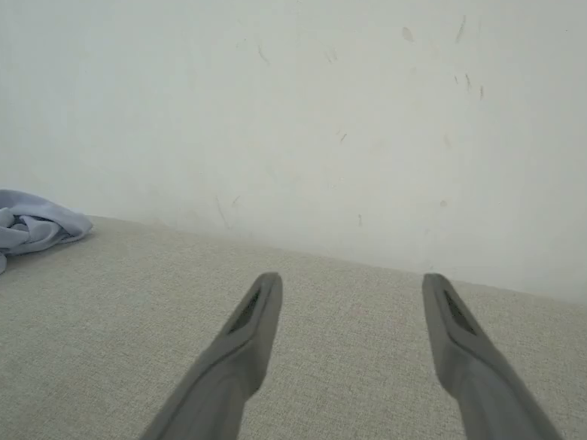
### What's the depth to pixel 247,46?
Roughly 21.7 inches.

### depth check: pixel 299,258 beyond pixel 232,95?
no

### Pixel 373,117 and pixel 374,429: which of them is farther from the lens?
Pixel 373,117 is further away.

